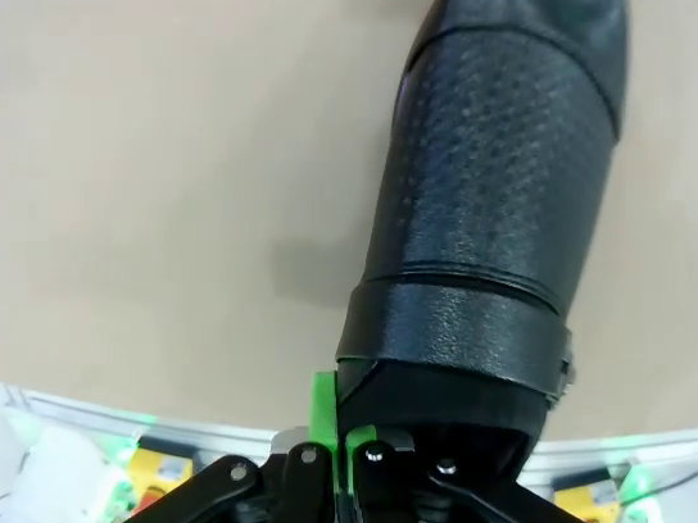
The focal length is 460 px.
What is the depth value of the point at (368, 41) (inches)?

6.5 inches

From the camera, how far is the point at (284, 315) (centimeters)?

22.6 centimeters

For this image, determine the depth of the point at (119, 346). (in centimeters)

24.9 centimeters

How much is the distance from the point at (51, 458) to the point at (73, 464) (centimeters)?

3.2 centimeters

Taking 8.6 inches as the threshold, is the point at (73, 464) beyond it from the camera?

yes

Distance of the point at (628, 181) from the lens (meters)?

0.177 meters

